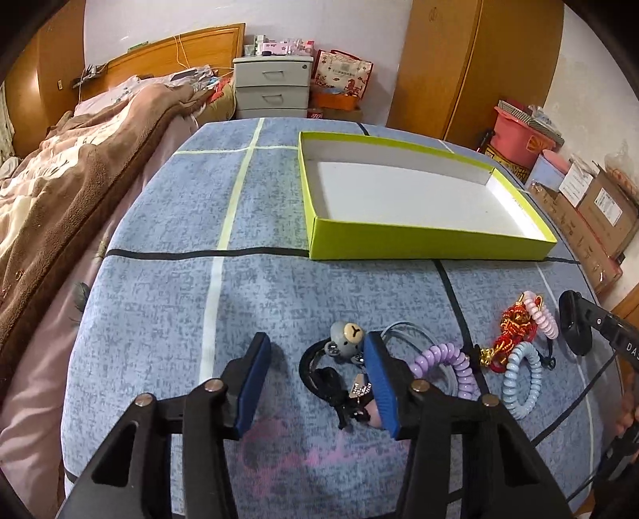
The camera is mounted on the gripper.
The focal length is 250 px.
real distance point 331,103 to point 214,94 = 72 cm.
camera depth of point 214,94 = 87 cm.
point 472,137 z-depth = 84 cm.
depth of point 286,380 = 11 cm.
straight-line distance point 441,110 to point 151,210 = 121 cm.
